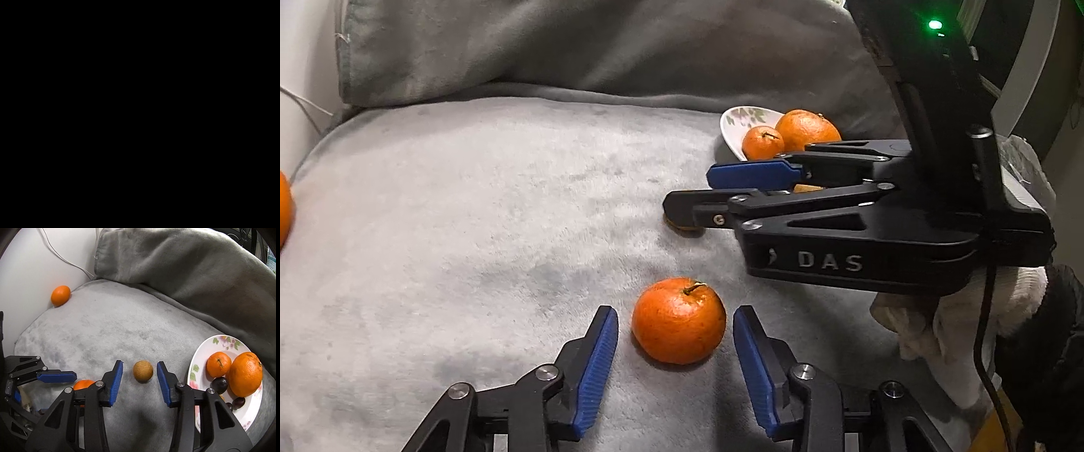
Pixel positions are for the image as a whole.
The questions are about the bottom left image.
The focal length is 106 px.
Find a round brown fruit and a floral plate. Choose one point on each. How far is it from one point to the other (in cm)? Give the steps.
Round brown fruit: pixel (142, 370), depth ~ 12.6 cm
Floral plate: pixel (198, 359), depth ~ 12.6 cm
Offset in the image plane ~ 7.8 cm
Depth offset = 12.6 - 12.6 = 0.0 cm
Straight-line distance = sqrt(offset in the image plane**2 + depth offset**2) = sqrt(7.8**2 + 0.0**2) = 7.8 cm
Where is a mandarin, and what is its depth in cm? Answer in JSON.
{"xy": [218, 364], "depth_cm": 10.6}
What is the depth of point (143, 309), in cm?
23.0
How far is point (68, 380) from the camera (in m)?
0.114
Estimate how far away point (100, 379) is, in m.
0.139
